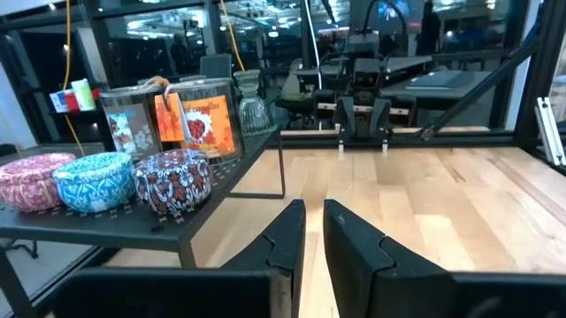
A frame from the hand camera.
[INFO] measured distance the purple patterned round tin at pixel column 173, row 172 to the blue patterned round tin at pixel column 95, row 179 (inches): 3
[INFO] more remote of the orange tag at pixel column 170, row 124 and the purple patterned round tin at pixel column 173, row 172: orange tag
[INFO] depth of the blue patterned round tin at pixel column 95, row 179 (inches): 9
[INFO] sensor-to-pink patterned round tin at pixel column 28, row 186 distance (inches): 10
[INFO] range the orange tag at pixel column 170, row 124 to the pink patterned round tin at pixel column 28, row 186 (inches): 5
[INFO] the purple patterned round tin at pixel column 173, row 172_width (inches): 2
